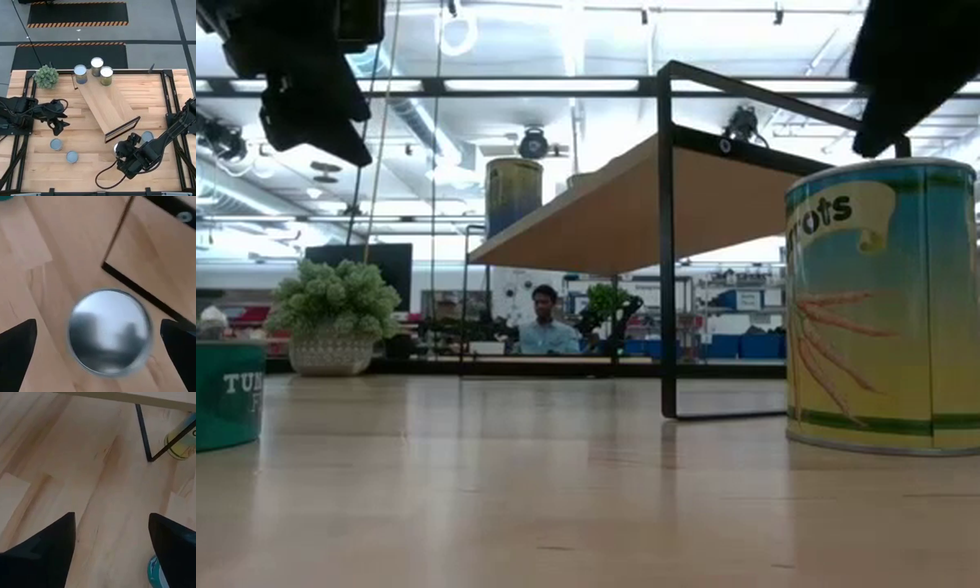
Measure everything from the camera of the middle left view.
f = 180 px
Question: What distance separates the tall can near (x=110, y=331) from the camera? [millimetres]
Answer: 132 millimeters

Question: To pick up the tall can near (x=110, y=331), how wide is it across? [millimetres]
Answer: 64 millimeters

